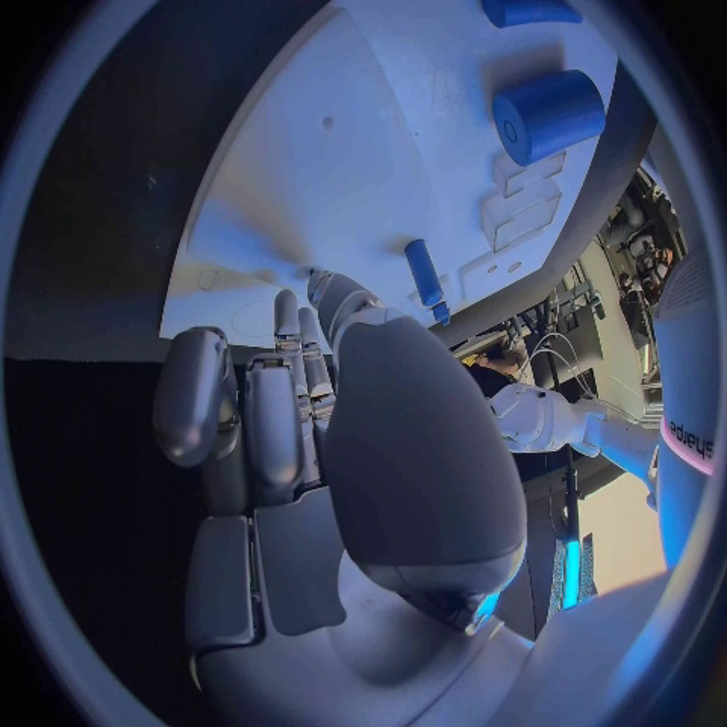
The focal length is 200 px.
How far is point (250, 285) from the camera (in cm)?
14.1
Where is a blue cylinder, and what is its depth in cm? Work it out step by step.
Location: (417, 256)
Opposite edges: (412, 241), (434, 304)
Apparent size = √((434 - 412)² + (304 - 241)²) = 67 px
Real size ≈ 4.1 cm
Distance = focal length × real size / apparent size = 200 × 4.1 / 67 = 12.2 cm
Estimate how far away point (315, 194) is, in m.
0.094
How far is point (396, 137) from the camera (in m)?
0.076
